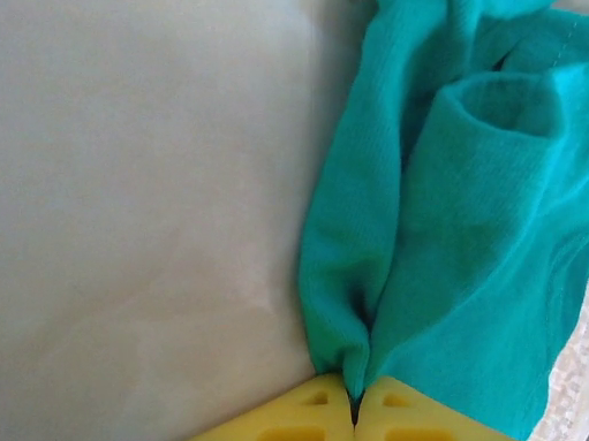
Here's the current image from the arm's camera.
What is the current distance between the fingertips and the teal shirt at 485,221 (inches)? about 1.8 in
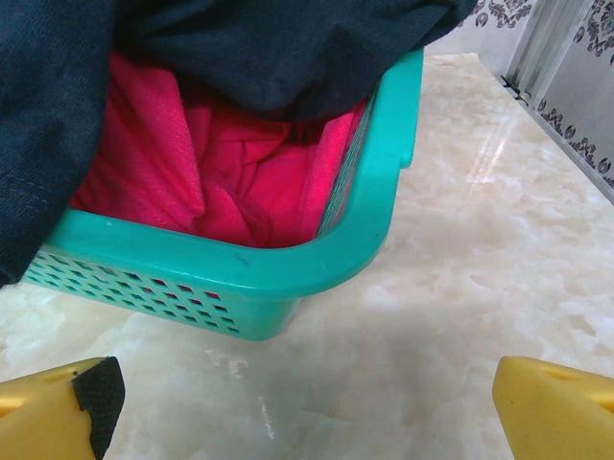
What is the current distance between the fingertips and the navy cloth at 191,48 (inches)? about 5.1 in
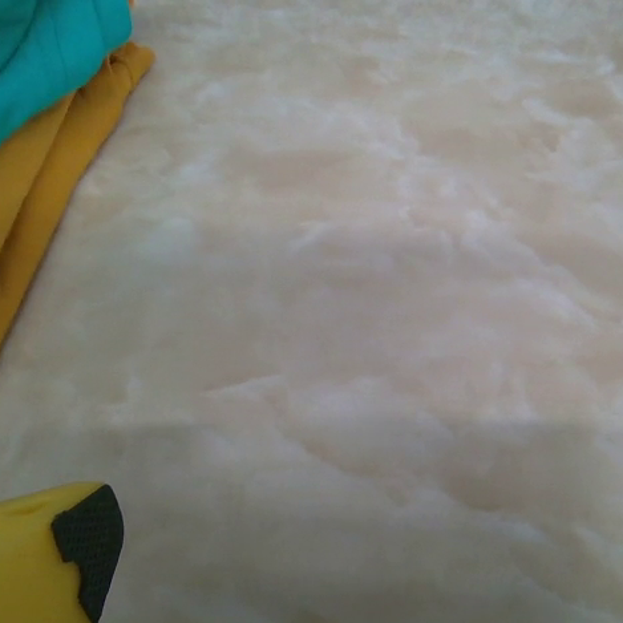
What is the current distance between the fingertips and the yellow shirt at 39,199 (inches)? about 6.1 in
